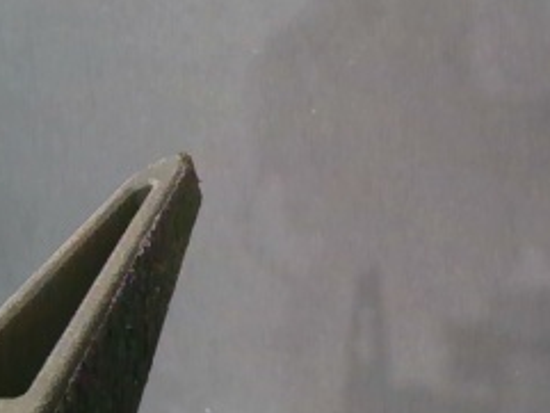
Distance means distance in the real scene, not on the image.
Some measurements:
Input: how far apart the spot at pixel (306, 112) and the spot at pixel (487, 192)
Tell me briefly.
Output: That's roughly 0.078m.
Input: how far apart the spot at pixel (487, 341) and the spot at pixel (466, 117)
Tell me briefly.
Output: That's roughly 0.086m.
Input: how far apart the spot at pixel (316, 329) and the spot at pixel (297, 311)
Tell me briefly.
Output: That's roughly 0.010m.
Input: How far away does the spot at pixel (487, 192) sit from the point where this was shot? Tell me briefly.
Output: Roughly 0.274m from the viewpoint.
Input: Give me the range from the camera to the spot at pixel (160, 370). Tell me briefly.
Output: 0.308m or so.
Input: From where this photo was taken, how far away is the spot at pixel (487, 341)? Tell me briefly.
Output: I'd estimate 0.269m.
